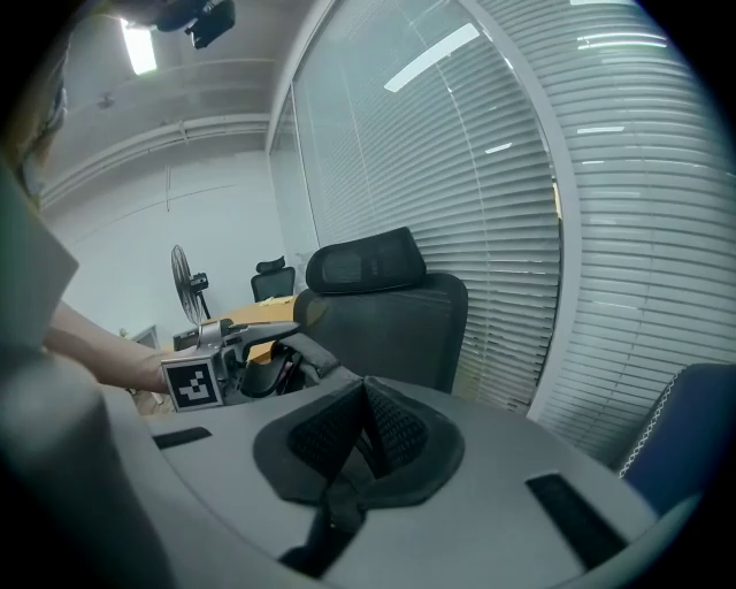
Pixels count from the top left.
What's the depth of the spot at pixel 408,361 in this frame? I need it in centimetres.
38.7 centimetres
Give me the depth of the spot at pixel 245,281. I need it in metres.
1.727 metres
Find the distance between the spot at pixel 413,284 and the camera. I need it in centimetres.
43.1 centimetres
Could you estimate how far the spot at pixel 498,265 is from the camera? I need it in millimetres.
332 millimetres
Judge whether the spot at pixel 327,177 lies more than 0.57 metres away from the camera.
yes
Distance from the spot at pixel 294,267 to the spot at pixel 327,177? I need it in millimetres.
1105 millimetres
